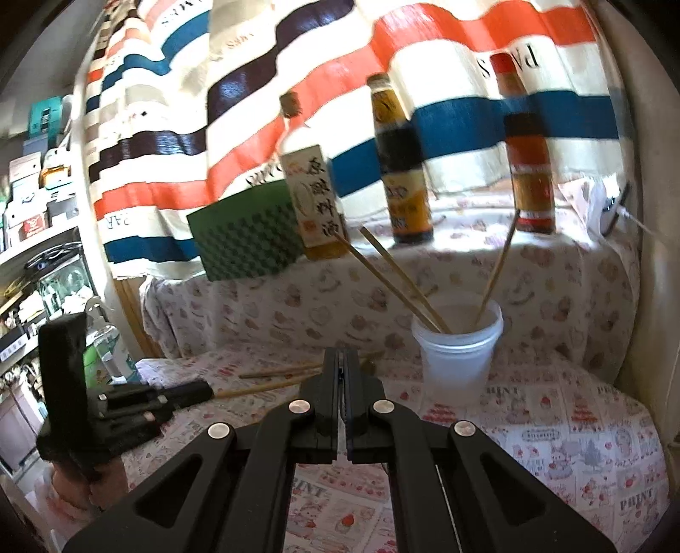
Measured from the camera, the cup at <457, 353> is 21.4 centimetres away.
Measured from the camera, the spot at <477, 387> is 23.8 centimetres away.
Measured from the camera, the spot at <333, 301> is 37.8 centimetres away.
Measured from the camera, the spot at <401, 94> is 25.8 centimetres away.
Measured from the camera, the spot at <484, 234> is 30.9 centimetres away.
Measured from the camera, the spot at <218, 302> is 47.9 centimetres away.
